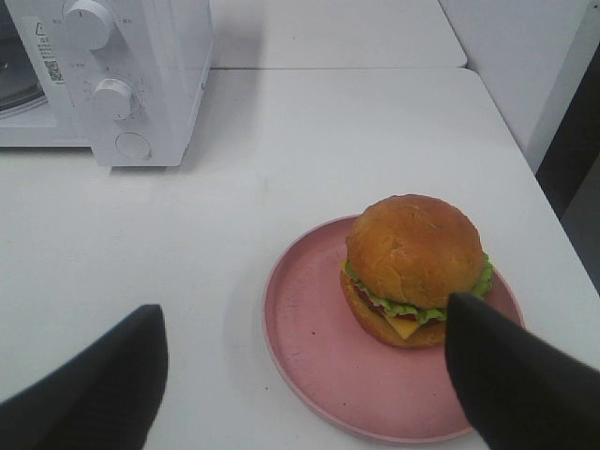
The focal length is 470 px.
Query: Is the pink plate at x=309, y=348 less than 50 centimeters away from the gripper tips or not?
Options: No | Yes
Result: Yes
